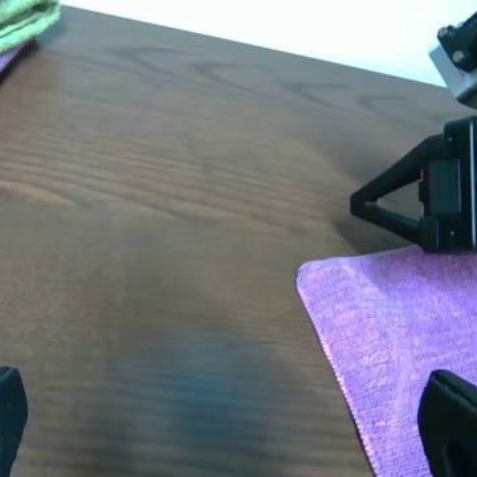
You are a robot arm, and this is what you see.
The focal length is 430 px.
Input: How much further along its pointing direction must the tool tip go to reach the level of the lime-green cloth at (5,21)? Answer in cm. Number only.
Output: 36.2
Input: Checking alignment with the lime-green cloth: does the arm go left or right?
Output: left
Input: What is the up/down distance the TCP must travel in the tool frame to align with the lime-green cloth? Answer in cm. Number only. Count up as positive.
Output: +7.9
